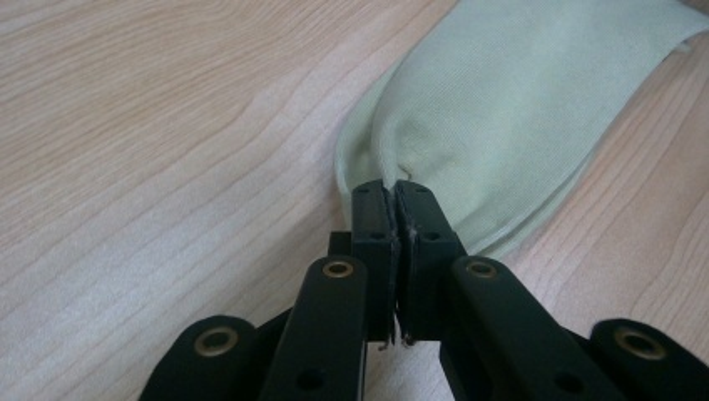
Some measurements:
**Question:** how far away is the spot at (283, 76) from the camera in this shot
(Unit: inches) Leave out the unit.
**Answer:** 5.4

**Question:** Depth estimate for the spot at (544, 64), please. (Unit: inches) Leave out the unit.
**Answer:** 5.5

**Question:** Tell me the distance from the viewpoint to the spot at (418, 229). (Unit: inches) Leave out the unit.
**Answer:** 3.1

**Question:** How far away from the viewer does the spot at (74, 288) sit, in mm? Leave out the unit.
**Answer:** 103

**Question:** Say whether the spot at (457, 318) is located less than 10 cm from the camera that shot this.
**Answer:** Yes

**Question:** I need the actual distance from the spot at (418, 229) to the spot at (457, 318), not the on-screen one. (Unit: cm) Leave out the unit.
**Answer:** 2.0

